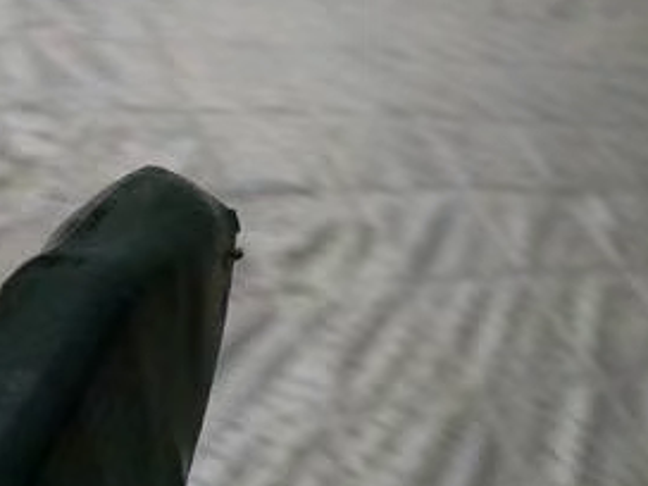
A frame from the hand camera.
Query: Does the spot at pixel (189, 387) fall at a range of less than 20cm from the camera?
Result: yes
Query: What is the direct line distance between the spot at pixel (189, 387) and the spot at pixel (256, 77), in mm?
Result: 709mm
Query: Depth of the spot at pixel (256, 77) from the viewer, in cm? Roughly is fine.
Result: 79cm
